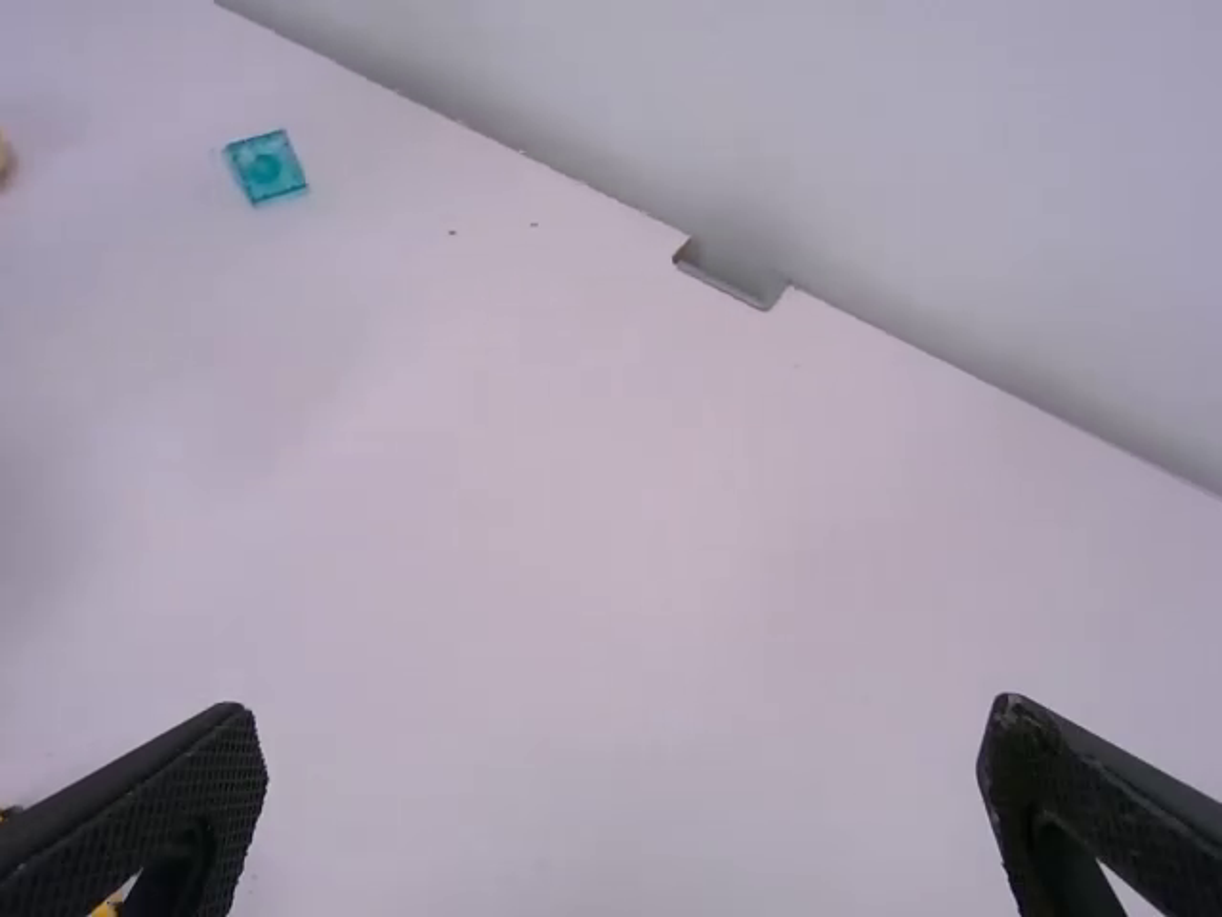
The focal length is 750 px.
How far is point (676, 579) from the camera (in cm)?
31.7
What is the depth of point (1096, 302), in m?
0.37
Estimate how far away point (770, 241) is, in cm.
45.1
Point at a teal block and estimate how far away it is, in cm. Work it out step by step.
Position in the image: (264, 163)
Edge pixels: (235, 175), (296, 158)
Apparent size = √((296 − 235)² + (175 − 158)²) = 63 px
Actual size ≈ 3.4 cm
Depth = focal length × actual size ÷ apparent size = 750 × 3.4 ÷ 63 = 40.5 cm
